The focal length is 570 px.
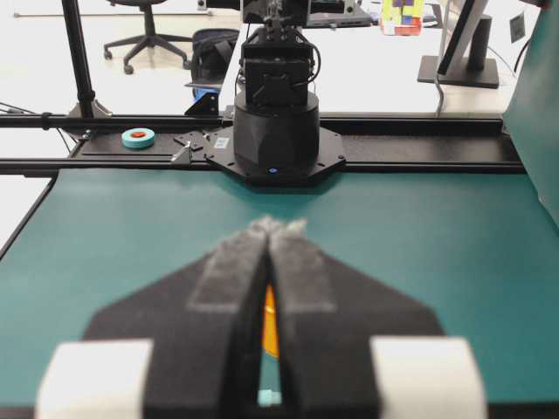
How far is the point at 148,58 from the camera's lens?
346.0 cm

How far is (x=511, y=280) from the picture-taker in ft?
1.87

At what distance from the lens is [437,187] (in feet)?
2.41

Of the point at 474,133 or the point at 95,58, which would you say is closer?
the point at 474,133

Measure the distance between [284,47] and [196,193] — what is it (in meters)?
0.22

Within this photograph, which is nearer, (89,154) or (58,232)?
(58,232)

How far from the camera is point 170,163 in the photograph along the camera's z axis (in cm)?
78.6

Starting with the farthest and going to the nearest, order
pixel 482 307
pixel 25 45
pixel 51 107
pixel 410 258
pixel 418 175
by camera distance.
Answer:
pixel 25 45
pixel 51 107
pixel 418 175
pixel 410 258
pixel 482 307

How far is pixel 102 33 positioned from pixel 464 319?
12.217 ft

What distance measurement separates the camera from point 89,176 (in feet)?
2.55

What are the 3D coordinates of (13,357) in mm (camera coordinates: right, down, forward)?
(-228, 121, 492)

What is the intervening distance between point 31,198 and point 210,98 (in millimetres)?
332

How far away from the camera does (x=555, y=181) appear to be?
0.64 meters

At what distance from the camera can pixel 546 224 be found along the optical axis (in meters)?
0.66

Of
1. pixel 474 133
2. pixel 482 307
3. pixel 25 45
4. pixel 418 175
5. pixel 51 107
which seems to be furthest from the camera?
pixel 25 45

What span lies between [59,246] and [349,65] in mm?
761

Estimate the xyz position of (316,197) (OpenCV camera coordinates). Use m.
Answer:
(0.051, -0.025, 0.717)

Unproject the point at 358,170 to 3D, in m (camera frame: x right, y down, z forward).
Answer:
(0.113, -0.065, 0.780)

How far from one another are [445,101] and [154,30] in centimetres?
289.8

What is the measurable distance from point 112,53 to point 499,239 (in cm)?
328.4

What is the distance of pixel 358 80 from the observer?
3.590ft

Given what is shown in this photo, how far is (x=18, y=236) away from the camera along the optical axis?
655 mm

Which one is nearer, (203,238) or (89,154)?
(203,238)
